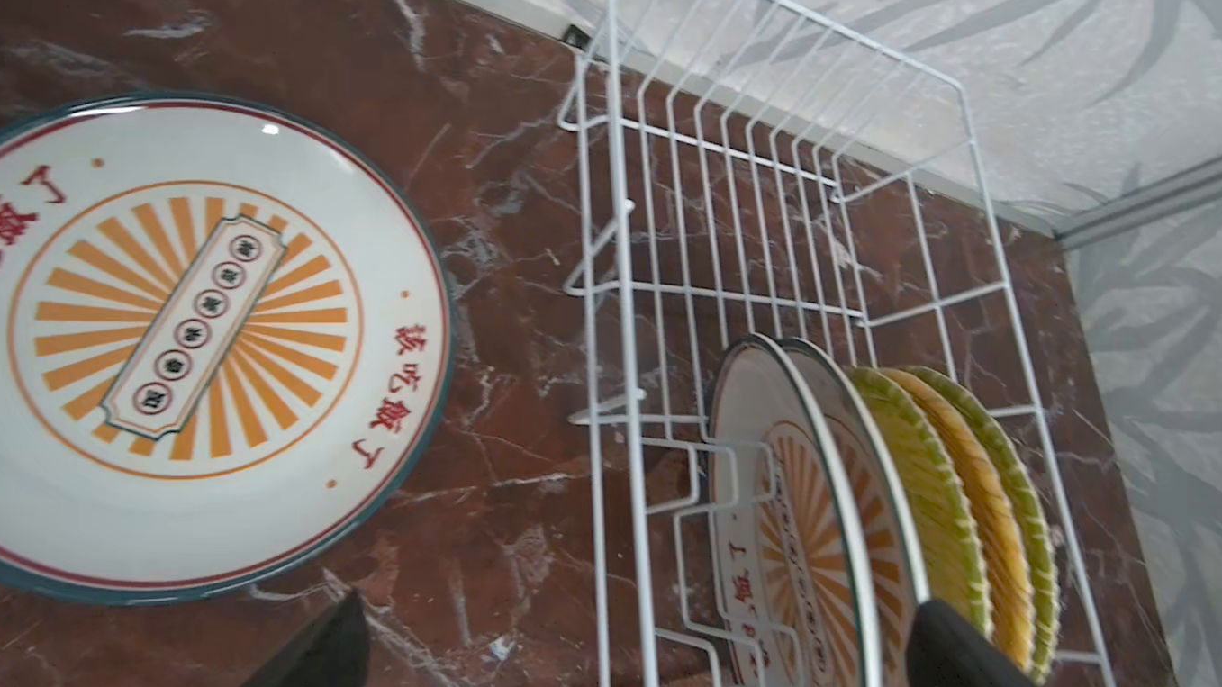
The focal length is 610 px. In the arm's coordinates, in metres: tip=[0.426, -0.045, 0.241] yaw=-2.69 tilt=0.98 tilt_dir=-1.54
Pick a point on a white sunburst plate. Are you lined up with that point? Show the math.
White sunburst plate: at (149, 343)
Spot straight below the gripper: (376, 589)
Offset right in the picture ≈ -0.105 m
Offset up in the picture ≈ 0.090 m
Picture right, in the arm's axes = (cos(yaw), sin(yaw)) = (cos(-2.69), sin(-2.69)) = (-0.900, -0.436)
Picture up, in the arm's axes = (-sin(yaw), cos(yaw)) = (0.436, -0.900)
Move = offset right × picture right + offset up × picture up = -0.105 × (-0.900, -0.436) + 0.090 × (0.436, -0.900) = (0.134, -0.035) m
New position = tip + move = (0.426, -0.045) + (0.134, -0.035) = (0.560, -0.080) m
Distance to move = √(0.134² + (-0.035)²) = 0.138 m
Lined up (within 0.02 m)? 0.138 ≥ 0.02, so no
